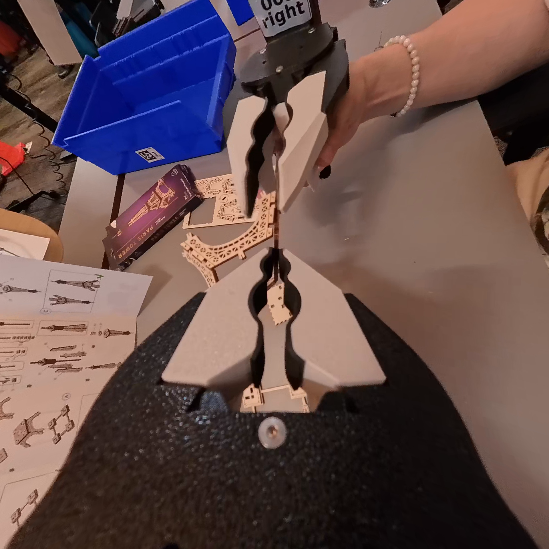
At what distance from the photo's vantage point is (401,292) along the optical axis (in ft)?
0.808

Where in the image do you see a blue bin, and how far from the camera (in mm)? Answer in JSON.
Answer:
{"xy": [148, 98], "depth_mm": 509}

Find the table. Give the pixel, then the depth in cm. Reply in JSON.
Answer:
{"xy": [416, 297], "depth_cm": 24.0}

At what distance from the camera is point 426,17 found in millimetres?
326

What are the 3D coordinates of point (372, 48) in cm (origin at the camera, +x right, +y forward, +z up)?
(14.7, 34.6, 34.0)

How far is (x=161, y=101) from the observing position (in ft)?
1.636

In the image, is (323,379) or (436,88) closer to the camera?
(323,379)

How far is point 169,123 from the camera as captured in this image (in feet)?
1.111

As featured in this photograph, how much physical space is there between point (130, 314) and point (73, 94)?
1.400 feet

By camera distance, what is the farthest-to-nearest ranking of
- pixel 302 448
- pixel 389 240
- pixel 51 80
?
1. pixel 51 80
2. pixel 389 240
3. pixel 302 448

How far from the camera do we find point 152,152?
1.332 ft

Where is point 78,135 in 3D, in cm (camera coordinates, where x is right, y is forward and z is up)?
(-31.3, 36.9, 22.2)

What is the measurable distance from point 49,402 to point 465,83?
601 mm

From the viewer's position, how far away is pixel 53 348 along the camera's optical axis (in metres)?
0.289

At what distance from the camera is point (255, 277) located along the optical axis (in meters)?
0.106

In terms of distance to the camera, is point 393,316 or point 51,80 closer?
point 393,316

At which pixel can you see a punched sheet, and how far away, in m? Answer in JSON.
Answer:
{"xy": [214, 202], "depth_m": 0.372}

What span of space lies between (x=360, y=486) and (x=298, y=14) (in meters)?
0.266

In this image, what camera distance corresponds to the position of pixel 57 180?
6.656 ft

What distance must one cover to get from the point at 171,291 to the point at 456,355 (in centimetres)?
36.0

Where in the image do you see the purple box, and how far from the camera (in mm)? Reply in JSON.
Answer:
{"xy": [151, 216], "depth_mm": 387}

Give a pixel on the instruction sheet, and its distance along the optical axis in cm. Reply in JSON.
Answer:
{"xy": [59, 341], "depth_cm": 29.4}
